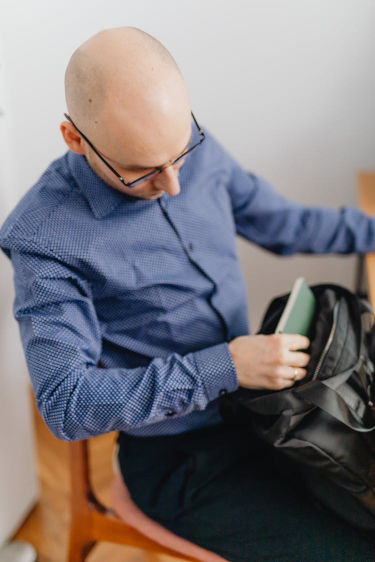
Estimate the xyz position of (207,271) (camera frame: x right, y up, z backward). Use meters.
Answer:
(0.04, 0.02, -0.99)

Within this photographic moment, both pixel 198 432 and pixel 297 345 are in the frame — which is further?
pixel 198 432

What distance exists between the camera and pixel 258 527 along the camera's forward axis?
892 mm

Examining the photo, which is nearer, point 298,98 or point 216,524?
point 216,524

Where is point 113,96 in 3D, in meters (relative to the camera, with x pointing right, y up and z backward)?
(-0.10, 0.24, -0.70)

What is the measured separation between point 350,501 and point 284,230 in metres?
0.56

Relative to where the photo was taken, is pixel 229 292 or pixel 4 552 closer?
pixel 229 292

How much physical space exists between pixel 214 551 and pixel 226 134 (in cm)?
89

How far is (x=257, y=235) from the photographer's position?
119cm

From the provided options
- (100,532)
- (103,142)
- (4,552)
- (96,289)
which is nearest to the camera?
(103,142)

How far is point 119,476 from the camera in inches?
41.3

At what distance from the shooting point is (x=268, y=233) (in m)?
1.18

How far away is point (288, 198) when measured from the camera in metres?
1.43

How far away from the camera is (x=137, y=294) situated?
936mm

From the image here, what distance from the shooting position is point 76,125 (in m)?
0.76

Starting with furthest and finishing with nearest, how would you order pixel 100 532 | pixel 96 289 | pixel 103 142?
pixel 100 532, pixel 96 289, pixel 103 142

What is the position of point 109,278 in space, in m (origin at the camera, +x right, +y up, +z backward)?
(-0.13, 0.00, -0.88)

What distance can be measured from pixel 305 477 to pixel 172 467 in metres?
0.25

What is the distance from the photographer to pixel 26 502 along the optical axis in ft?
4.65

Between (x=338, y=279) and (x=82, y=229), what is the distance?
2.93 ft

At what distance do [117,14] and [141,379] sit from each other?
1.82ft

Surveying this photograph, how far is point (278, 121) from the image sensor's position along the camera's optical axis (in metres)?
1.28

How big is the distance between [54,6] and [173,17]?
0.22 m
